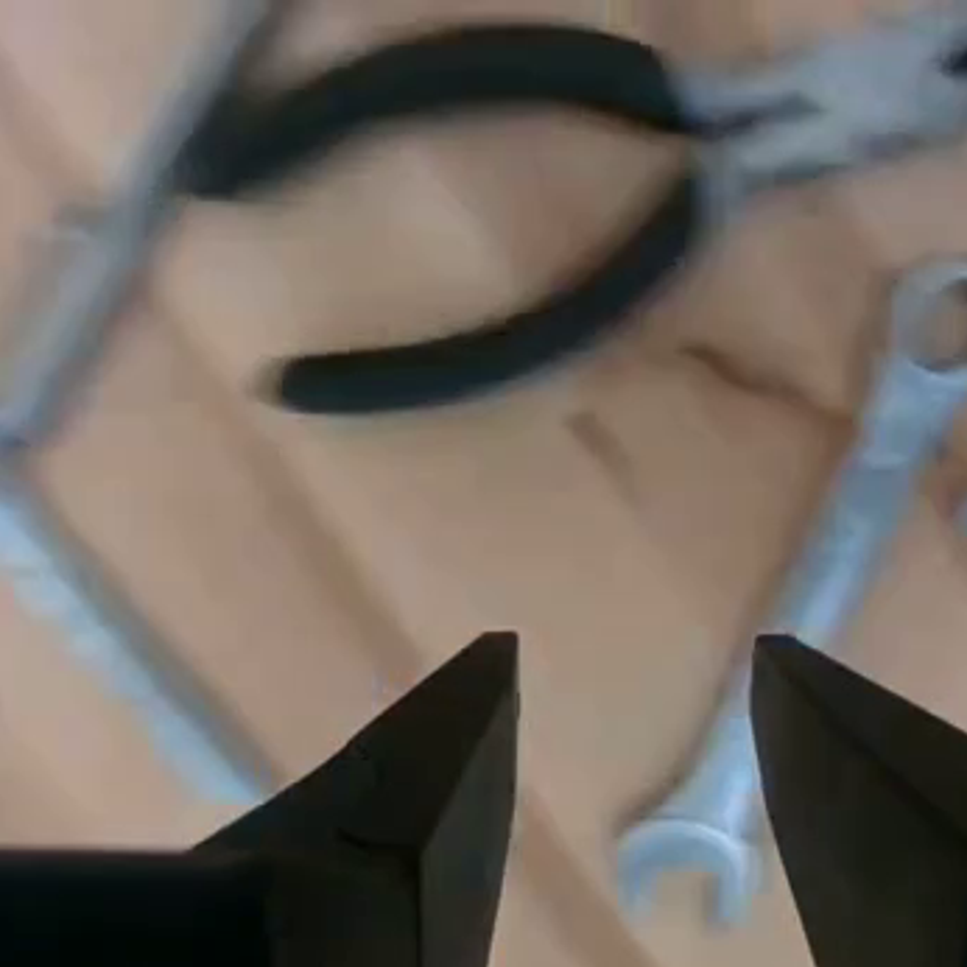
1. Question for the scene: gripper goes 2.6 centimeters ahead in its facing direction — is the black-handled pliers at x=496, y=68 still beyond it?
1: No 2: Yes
2
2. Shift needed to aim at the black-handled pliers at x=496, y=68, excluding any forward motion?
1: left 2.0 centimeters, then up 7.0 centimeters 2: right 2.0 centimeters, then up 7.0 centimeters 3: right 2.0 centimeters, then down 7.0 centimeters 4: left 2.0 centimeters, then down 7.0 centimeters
1
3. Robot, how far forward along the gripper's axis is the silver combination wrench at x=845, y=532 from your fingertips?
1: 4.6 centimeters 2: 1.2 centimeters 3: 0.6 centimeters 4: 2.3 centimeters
1
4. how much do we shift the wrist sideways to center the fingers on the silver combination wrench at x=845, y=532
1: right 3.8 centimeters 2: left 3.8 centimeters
1
